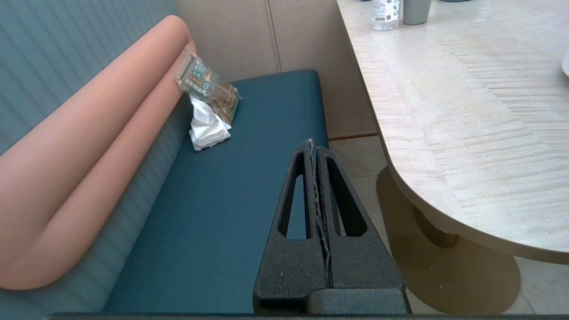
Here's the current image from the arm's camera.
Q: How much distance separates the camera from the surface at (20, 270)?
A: Somewhere near 47.2 centimeters.
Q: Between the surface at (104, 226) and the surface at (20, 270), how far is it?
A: Straight line: 21.3 centimeters.
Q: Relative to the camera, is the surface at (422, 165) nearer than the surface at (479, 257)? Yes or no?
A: yes
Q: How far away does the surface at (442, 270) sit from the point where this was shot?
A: It's about 101.7 centimeters away.
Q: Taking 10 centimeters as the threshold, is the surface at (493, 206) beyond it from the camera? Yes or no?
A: yes
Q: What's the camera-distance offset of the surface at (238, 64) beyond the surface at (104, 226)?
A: Just about 88.0 centimeters.
